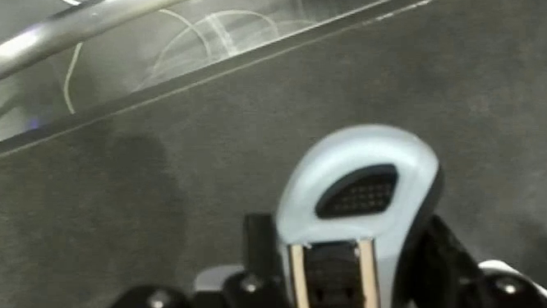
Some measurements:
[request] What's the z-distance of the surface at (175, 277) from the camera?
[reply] Roughly 38.5 cm from the viewpoint.
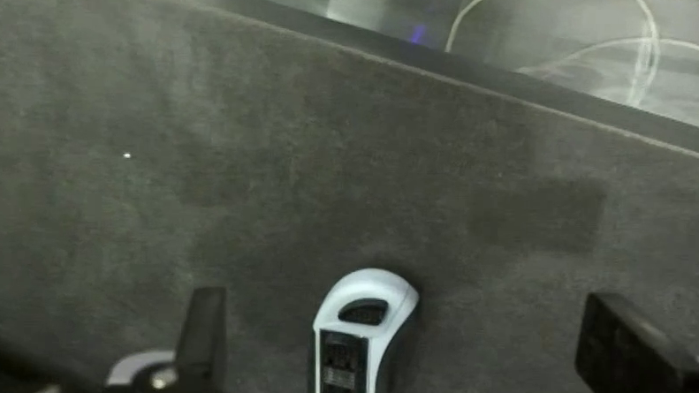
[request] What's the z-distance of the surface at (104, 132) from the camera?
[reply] Roughly 28.1 cm from the viewpoint.
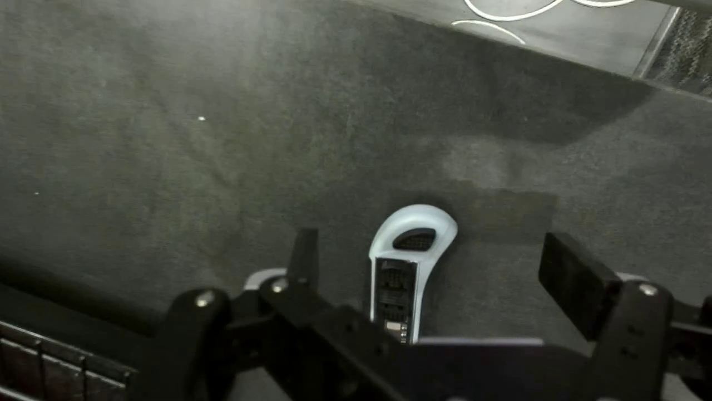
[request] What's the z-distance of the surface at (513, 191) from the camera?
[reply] Roughly 19.9 cm from the viewpoint.
